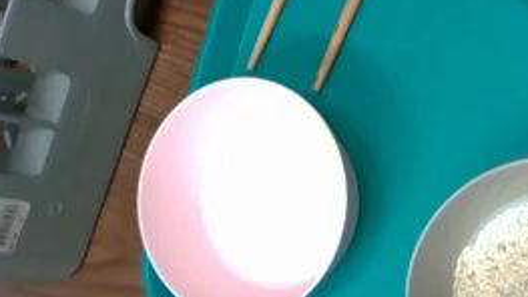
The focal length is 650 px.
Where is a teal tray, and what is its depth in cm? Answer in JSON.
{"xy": [488, 77], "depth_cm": 31.4}
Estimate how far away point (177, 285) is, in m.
0.335
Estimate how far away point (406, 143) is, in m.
0.331
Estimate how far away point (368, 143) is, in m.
0.340
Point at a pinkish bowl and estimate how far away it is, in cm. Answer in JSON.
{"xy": [247, 185], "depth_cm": 35.9}
